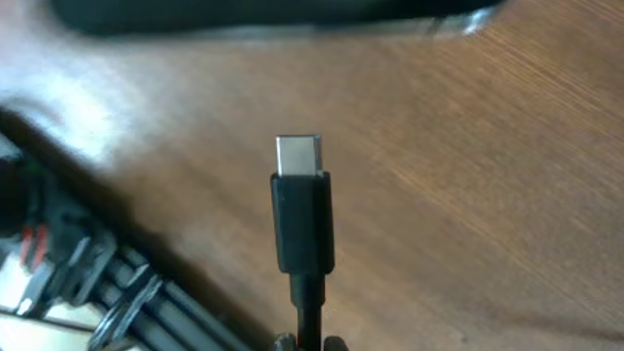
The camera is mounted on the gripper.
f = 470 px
The camera is separated from the surface at 216,86 by 35.3cm.
The picture puts the surface at 81,289 at a depth of 34.7cm.
In camera coordinates, the surface at 347,311 has a depth of 32.0cm.
